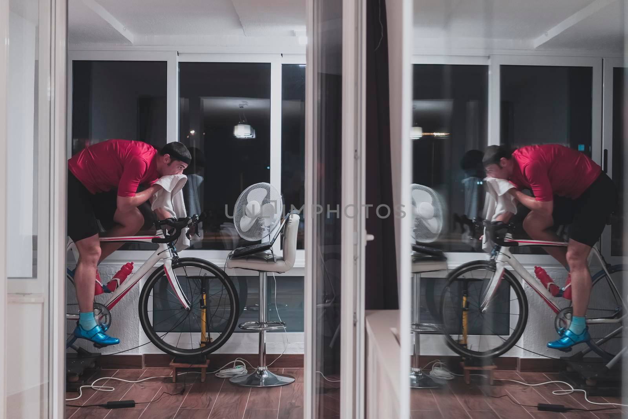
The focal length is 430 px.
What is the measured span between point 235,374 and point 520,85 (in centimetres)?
326

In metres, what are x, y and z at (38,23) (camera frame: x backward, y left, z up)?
(-1.83, 1.16, 0.79)

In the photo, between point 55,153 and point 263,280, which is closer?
point 55,153

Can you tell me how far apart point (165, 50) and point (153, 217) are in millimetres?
1352

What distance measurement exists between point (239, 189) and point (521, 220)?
10.5ft

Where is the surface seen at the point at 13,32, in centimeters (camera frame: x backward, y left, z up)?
(-173, 120, 71)

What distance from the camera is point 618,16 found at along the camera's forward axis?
0.32m

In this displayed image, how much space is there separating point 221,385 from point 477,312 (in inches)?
113

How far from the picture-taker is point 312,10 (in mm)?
1850

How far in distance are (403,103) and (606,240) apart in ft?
2.17

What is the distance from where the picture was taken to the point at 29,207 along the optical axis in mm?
1816

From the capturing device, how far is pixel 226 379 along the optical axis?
3236 millimetres

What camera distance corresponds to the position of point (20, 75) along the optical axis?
1764 mm

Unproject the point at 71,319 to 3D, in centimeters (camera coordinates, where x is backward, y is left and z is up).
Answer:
(-321, 180, -82)

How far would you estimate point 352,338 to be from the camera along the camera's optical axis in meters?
1.58

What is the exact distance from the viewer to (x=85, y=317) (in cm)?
314

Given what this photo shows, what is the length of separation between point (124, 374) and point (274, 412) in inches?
52.9

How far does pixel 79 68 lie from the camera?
3490 mm

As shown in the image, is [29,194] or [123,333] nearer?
[29,194]

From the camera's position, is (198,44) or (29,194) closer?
(29,194)

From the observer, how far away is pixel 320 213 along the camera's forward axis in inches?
69.2
